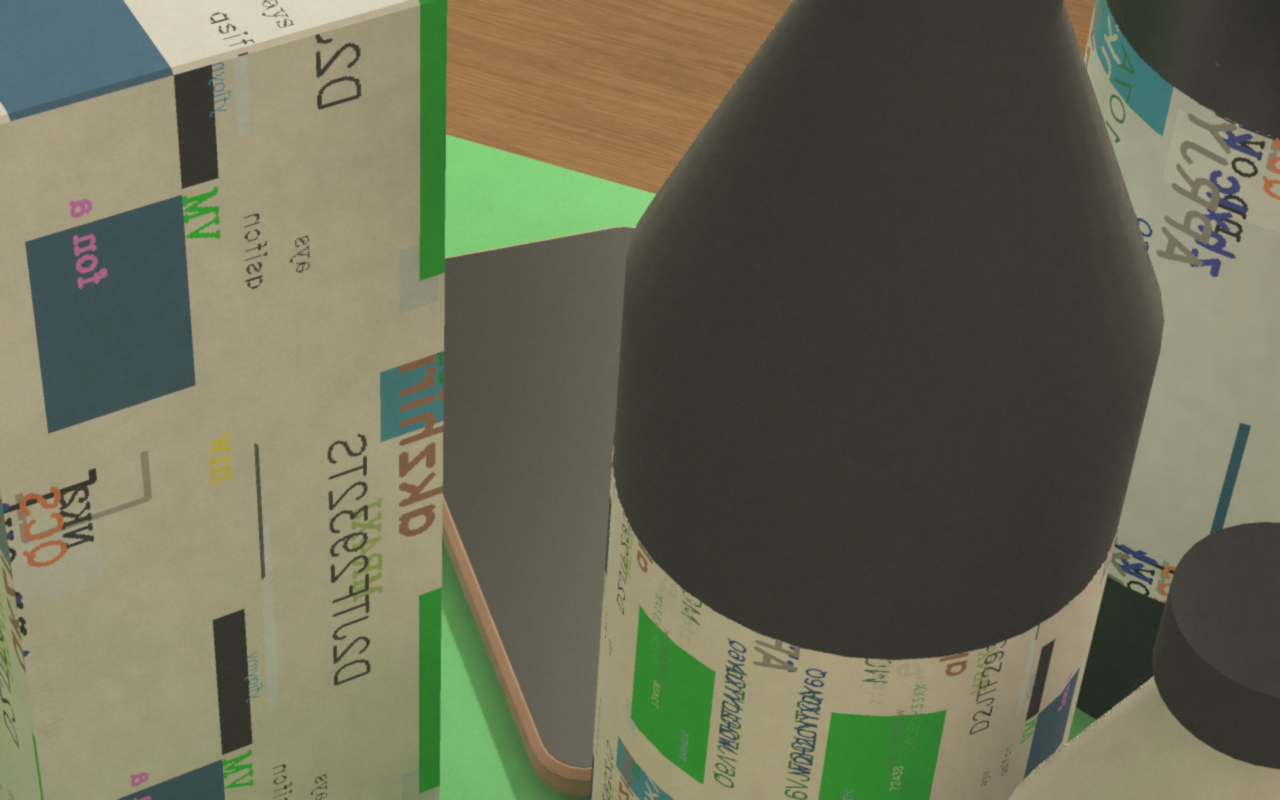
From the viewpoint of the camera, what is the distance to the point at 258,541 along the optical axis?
0.49 meters

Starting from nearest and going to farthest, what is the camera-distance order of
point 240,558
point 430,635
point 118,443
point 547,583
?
1. point 118,443
2. point 240,558
3. point 430,635
4. point 547,583

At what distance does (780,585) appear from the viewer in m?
0.41

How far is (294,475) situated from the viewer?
0.48 metres

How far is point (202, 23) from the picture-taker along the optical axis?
42.5 cm

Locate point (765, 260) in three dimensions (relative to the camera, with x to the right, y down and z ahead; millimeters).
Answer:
(16, -18, 385)

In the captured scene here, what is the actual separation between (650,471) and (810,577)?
2.8 centimetres

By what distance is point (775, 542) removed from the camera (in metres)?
0.40

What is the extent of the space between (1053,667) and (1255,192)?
112 mm

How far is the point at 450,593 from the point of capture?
619 millimetres

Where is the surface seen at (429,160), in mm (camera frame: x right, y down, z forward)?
(-32, -37, 453)

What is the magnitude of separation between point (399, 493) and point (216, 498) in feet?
0.12

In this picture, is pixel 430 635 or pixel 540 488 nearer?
pixel 430 635

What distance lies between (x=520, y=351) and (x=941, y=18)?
12.08 inches

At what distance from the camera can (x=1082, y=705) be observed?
60.4cm

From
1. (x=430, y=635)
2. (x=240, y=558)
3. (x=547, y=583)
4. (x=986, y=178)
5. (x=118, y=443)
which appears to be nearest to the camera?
(x=986, y=178)

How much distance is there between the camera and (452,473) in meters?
0.63

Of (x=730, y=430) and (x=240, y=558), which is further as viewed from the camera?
(x=240, y=558)

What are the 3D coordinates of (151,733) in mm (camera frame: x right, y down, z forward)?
(-84, 58, 508)

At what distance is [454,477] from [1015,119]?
278 mm

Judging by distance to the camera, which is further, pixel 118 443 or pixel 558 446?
pixel 558 446

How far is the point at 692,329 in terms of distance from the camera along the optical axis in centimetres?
39.5

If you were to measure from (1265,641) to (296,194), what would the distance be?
0.16m
